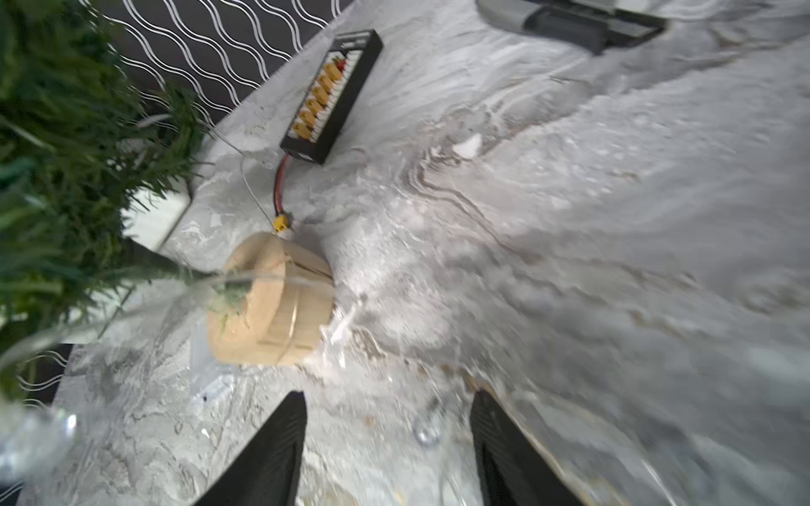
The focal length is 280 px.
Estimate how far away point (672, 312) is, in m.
0.123
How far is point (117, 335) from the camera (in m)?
0.457
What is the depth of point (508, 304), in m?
0.160
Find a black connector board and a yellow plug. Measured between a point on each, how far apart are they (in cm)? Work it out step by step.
Black connector board: pixel (350, 58), depth: about 30.9 cm
Yellow plug: pixel (282, 224), depth: about 29.1 cm
Offset across the image: about 18.2 cm
Depth offset = 30.9 - 29.1 = 1.8 cm
Straight-line distance = sqrt(offset across the image^2 + depth offset^2) = sqrt(18.2^2 + 1.8^2) = 18.3 cm
